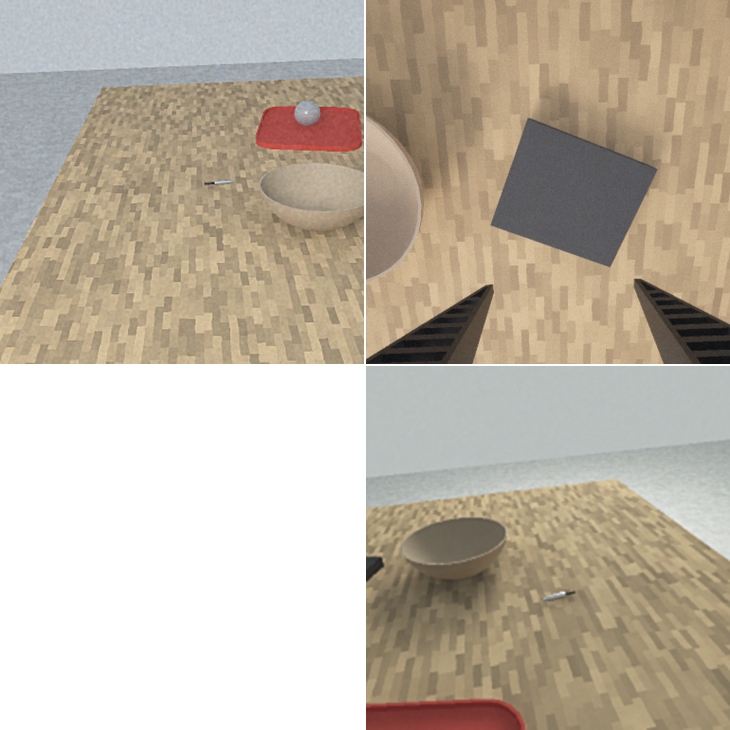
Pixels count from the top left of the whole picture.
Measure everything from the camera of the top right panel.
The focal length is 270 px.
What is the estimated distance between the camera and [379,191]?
31.3cm

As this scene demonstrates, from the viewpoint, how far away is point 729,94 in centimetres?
27.5

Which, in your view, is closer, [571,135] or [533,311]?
[571,135]

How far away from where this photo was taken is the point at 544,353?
36.5cm

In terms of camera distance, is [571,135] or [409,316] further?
[409,316]

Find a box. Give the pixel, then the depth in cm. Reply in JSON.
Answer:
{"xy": [571, 193], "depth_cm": 28.6}

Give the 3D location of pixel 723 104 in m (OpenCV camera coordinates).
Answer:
(0.186, -0.083, 0.278)

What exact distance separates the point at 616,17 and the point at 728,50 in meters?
0.12

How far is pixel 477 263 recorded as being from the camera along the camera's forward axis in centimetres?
33.6

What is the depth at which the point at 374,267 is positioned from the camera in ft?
0.95

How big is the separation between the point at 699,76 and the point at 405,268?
1.326 feet

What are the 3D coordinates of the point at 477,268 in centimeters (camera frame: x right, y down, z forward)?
(-8.7, 10.8, 33.7)

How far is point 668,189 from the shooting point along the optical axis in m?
0.30

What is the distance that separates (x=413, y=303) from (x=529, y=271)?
6.22 inches

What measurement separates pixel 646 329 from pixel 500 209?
0.25 m

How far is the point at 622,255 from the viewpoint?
12.81 inches

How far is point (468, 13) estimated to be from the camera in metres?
0.27
